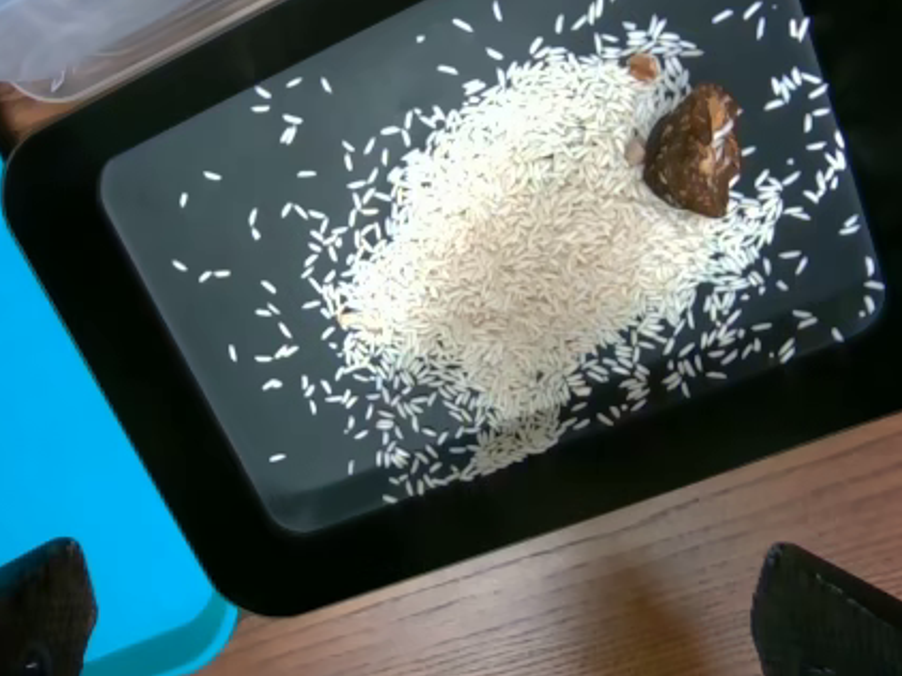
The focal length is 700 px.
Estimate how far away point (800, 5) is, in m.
0.219
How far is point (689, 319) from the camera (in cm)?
24.8
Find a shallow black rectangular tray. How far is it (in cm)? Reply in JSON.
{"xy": [285, 572], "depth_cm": 27.0}
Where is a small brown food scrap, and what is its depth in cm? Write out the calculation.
Pixel: (693, 159)
Endpoints: (676, 207), (716, 87)
Apparent size = √((716 - 676)² + (207 - 87)²) = 126 px
Real size ≈ 3.9 cm
Depth = focal length · real size / apparent size = 700 · 3.9 / 126 = 21.7 cm
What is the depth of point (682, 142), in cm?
20.7
